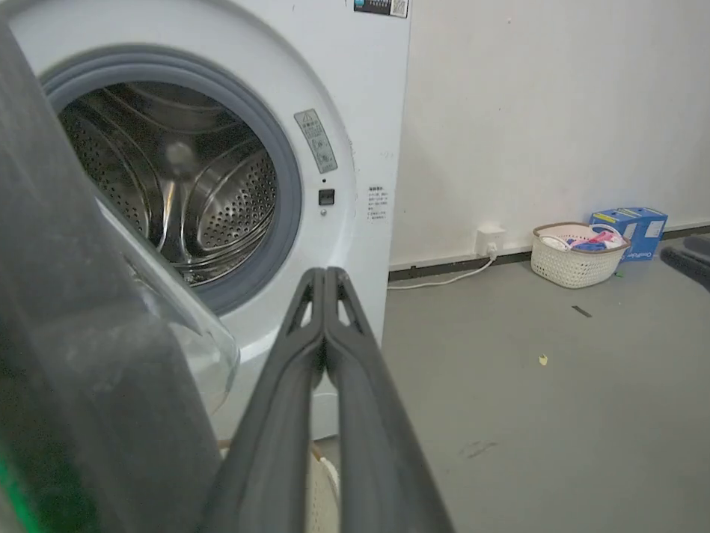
At what distance from the camera does the spot at (320, 160) appear, in centimeters? Number only.
46.6
How far off is the spot at (164, 206) from whoever took this picture, in centimeters? Number only.
76.5
distance camera the spot at (200, 200)
Measure in centimeters. Number only.
79.2
Looking at this photo, is the spot at (369, 263) farther from the camera than the spot at (502, 254)?
No
Could you estimate how far the spot at (622, 123) is from the camera, in centimeters? Number only.
128.5
The spot at (164, 206) to the spot at (320, 160), how far, in centimeters? Number only.
47.3
Under 35 centimeters from the camera, the spot at (225, 152)?
No
I want to know how far the spot at (502, 254) is from the spot at (225, 152). Measure in centimeters. Number only.
104.5
